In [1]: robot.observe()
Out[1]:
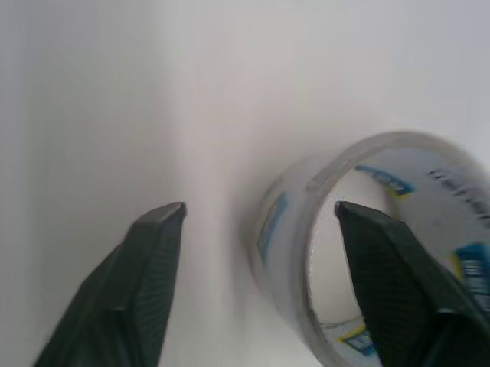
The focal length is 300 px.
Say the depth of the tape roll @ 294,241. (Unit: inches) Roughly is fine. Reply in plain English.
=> 4 inches from the camera.
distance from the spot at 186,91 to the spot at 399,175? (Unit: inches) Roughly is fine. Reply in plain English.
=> Close to 4 inches.
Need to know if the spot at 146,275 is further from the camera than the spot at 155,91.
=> No.
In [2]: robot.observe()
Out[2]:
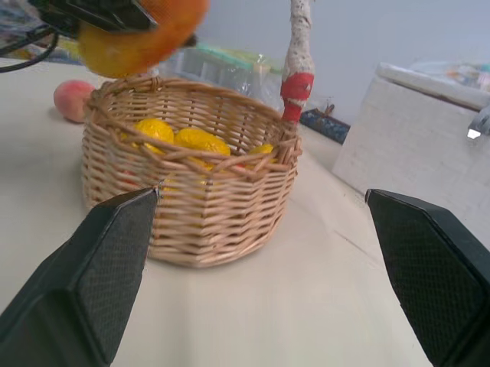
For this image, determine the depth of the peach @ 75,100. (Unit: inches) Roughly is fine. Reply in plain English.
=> The peach @ 75,100 sits about 15 inches away.
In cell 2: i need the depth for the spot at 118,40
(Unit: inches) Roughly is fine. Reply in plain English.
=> Approximately 7 inches.
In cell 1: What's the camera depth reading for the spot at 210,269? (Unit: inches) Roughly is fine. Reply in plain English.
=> It's roughly 5 inches from the lens.
